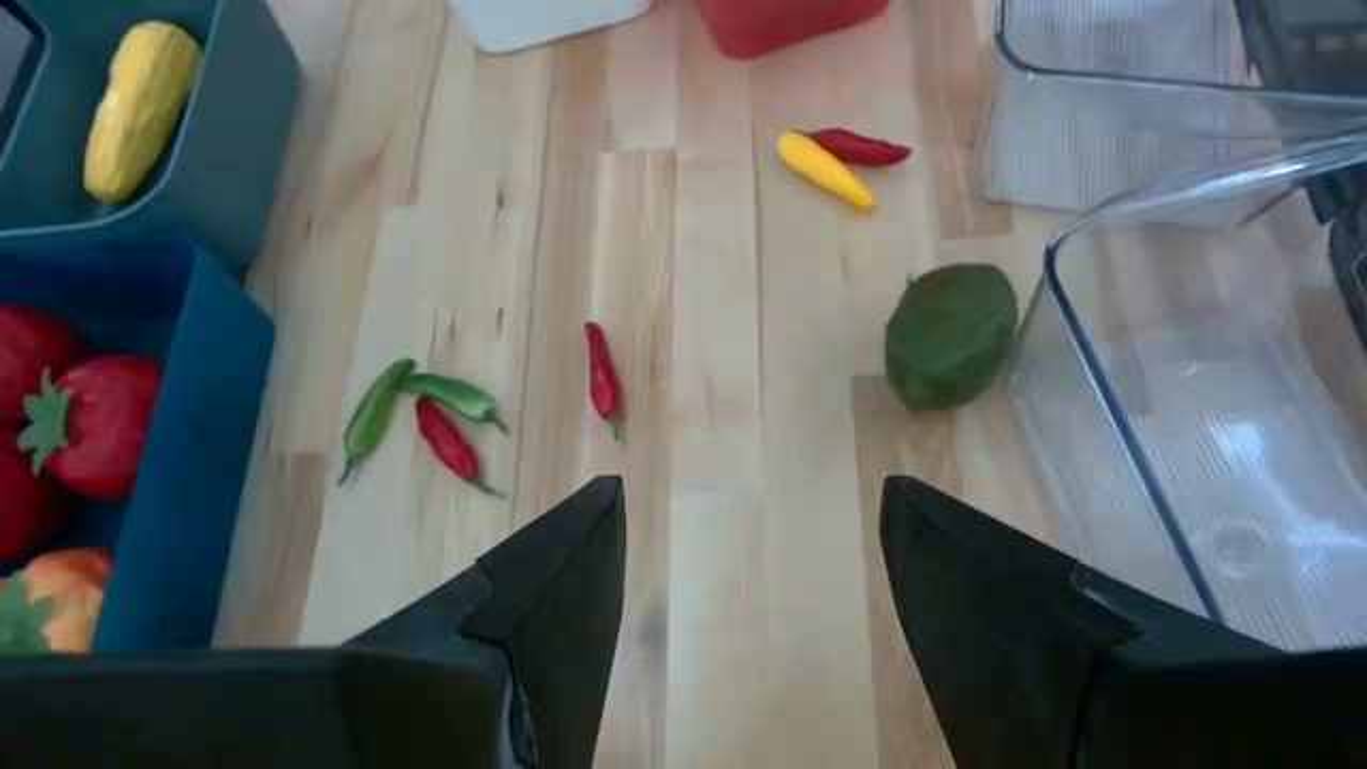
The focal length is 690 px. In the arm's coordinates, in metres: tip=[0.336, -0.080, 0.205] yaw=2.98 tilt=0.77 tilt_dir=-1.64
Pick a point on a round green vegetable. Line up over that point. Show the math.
Round green vegetable: pixel (951, 327)
Where the gripper would land: (759, 631)
Error right in the image: about 0.087 m
Error up in the image: about 0.118 m
Image right, in the arm's axes = (cos(yaw), sin(yaw)) = (cos(2.98), sin(2.98)) = (-0.987, 0.161)
Image up, in the arm's axes = (-sin(yaw), cos(yaw)) = (-0.161, -0.987)
Move = error right * image right + error up * image up = 0.087 * (-0.987, 0.161) + 0.118 * (-0.161, -0.987) = (-0.105, -0.102) m
Target = tip + move = (0.336, -0.080) + (-0.105, -0.102) = (0.231, -0.182) m
Length of the move = sqrt((-0.105)^2 + (-0.102)^2) = 0.146 m
Lined up already (within 0.02 m)? 0.146 >= 0.02, so no
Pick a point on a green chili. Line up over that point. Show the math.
Green chili: pixel (372, 415)
Where the gripper would land: (759, 631)
Error right in the image: about -0.192 m
Error up in the image: about 0.105 m
Image right, in the arm's axes = (cos(yaw), sin(yaw)) = (cos(2.98), sin(2.98)) = (-0.987, 0.161)
Image up, in the arm's axes = (-sin(yaw), cos(yaw)) = (-0.161, -0.987)
Move = error right * image right + error up * image up = -0.192 * (-0.987, 0.161) + 0.105 * (-0.161, -0.987) = (0.173, -0.135) m
Target = tip + move = (0.336, -0.080) + (0.173, -0.135) = (0.509, -0.215) m
Length of the move = sqrt(0.173^2 + (-0.135)^2) = 0.219 m
Lined up already (within 0.02 m)? 0.219 >= 0.02, so no
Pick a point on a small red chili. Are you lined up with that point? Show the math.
Small red chili: pixel (453, 449)
Where the gripper would land: (759, 631)
Error right in the image: about -0.144 m
Error up in the image: about 0.084 m
Image right, in the arm's axes = (cos(yaw), sin(yaw)) = (cos(2.98), sin(2.98)) = (-0.987, 0.161)
Image up, in the arm's axes = (-sin(yaw), cos(yaw)) = (-0.161, -0.987)
Move = error right * image right + error up * image up = -0.144 * (-0.987, 0.161) + 0.084 * (-0.161, -0.987) = (0.129, -0.106) m
Target = tip + move = (0.336, -0.080) + (0.129, -0.106) = (0.465, -0.186) m
Length of the move = sqrt(0.129^2 + (-0.106)^2) = 0.167 m
Lined up (within 0.02 m)? 0.167 >= 0.02, so no
